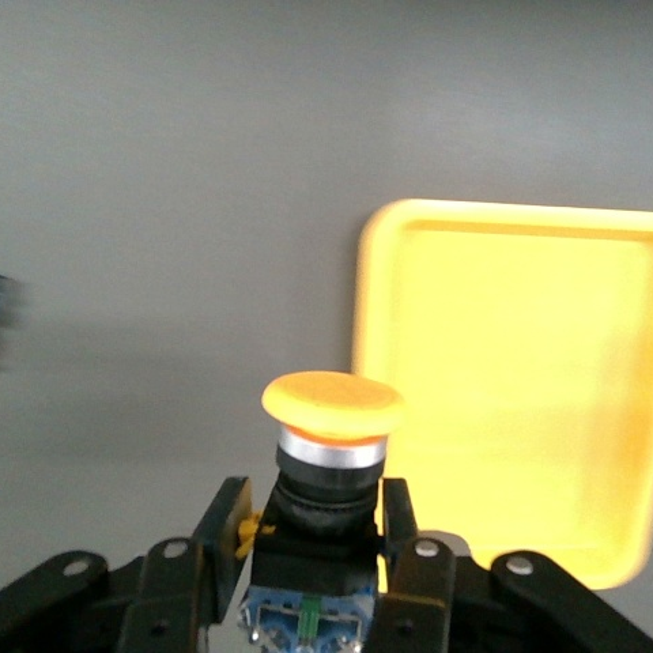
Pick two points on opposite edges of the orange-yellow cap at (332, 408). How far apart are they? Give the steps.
Actual span ≈ 3.5 cm
Opposite edges: (265, 408), (403, 408)
Span in the image = 403 − 265 = 138 px
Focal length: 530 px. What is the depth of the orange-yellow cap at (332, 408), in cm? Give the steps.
Distance = focal length × actual span ÷ span in the image = 530 × 3.5 ÷ 138 = 13.4 cm
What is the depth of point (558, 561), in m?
0.482
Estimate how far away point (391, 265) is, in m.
0.404
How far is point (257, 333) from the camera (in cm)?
42.4
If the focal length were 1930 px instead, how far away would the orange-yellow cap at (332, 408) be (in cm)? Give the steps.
Distance = focal length × actual span ÷ span in the image = 1930 × 3.5 ÷ 138 = 48.9 cm
